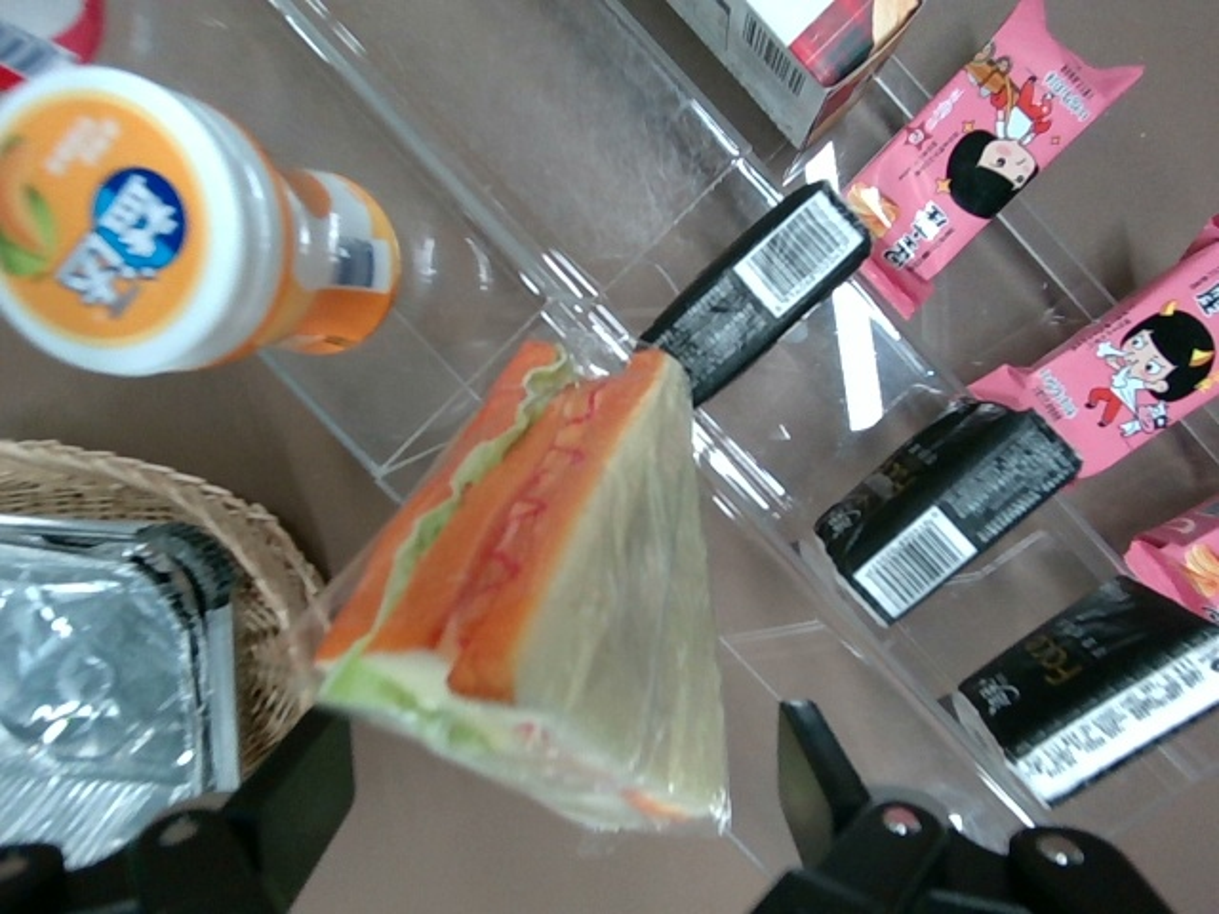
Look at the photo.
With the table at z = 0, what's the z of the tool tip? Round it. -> about 22cm
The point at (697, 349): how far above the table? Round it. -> about 14cm
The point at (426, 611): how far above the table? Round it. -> about 25cm
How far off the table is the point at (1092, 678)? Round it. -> about 14cm
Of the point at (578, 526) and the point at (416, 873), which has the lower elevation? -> the point at (416, 873)
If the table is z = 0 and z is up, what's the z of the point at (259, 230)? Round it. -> about 23cm
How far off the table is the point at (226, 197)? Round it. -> about 23cm
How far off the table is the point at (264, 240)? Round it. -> about 22cm
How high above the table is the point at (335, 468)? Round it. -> about 0cm
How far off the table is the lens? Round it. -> about 36cm
